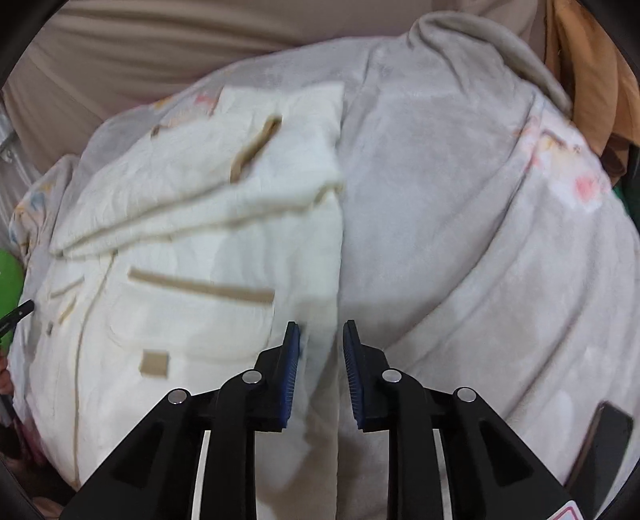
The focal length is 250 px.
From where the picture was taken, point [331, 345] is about 12.1 centimeters away.
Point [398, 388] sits 6.9 centimeters from the camera.
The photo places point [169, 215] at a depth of 16.7 centimeters.
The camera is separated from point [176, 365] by 13.0 centimeters.
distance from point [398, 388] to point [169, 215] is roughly 19.4 centimeters
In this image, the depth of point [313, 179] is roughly 15.7 centimeters.
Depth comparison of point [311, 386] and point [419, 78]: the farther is point [419, 78].
